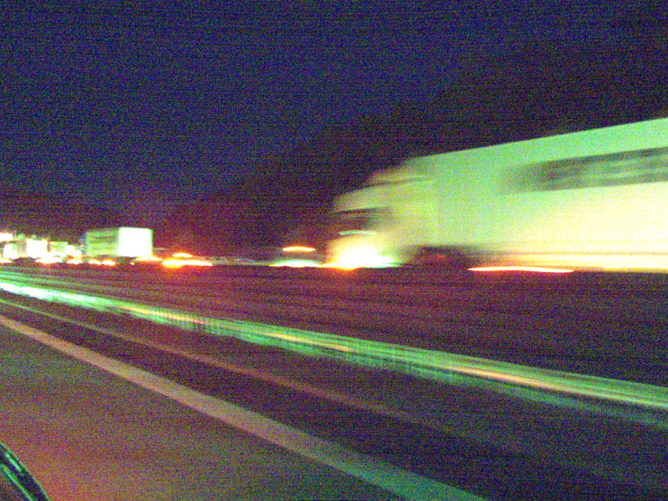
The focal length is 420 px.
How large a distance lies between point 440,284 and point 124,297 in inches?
277

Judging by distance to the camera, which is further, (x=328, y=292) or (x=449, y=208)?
(x=449, y=208)

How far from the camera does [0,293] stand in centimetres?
1620

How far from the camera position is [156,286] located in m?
7.59

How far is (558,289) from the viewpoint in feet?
10.9

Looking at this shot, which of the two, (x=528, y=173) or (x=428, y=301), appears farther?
(x=528, y=173)

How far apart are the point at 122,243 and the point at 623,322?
39566mm

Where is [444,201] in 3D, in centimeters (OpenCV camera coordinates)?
(311, -135, 1166)

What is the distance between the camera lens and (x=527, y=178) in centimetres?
1019

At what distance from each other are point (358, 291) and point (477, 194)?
25.0ft

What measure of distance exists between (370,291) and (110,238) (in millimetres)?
39630

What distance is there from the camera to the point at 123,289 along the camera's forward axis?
8559mm

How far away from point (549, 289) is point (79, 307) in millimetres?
11401

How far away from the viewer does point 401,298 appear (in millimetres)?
4315

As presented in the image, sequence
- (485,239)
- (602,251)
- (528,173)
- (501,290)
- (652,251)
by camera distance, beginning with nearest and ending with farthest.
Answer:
(501,290) < (652,251) < (602,251) < (528,173) < (485,239)

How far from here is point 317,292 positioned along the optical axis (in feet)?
16.5

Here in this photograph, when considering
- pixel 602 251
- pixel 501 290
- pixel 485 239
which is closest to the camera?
pixel 501 290

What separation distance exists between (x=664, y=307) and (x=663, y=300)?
5 centimetres

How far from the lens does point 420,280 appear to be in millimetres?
4308

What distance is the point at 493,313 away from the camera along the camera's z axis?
143 inches

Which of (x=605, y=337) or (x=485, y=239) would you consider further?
(x=485, y=239)

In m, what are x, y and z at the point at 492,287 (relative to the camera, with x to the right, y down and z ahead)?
(1.38, 0.31, 3.62)

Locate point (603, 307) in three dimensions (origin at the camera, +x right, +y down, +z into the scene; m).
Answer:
(2.03, 0.42, 3.13)
